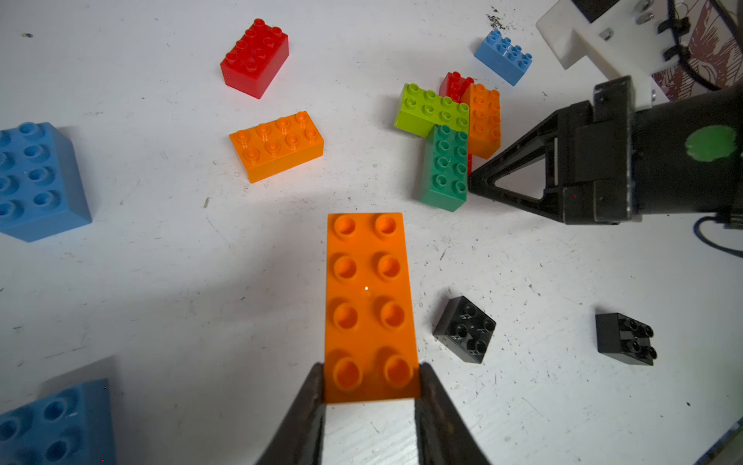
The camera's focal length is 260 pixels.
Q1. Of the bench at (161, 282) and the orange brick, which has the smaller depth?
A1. the orange brick

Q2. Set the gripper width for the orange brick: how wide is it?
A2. 3.0 centimetres

